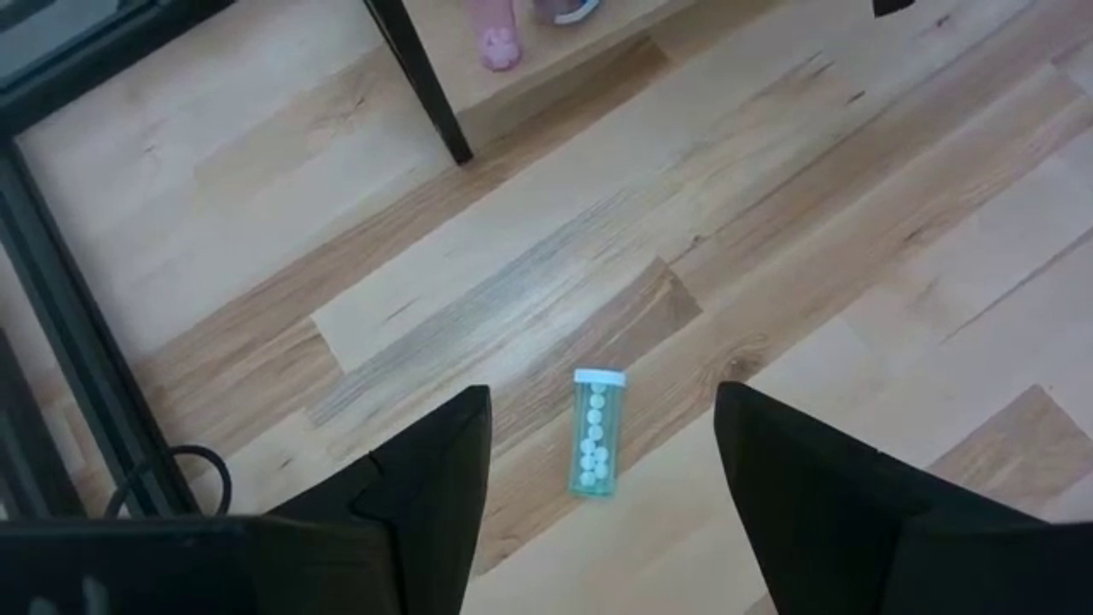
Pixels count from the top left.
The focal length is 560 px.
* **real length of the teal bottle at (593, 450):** 6.6 cm
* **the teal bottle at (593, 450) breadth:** 2.6 cm
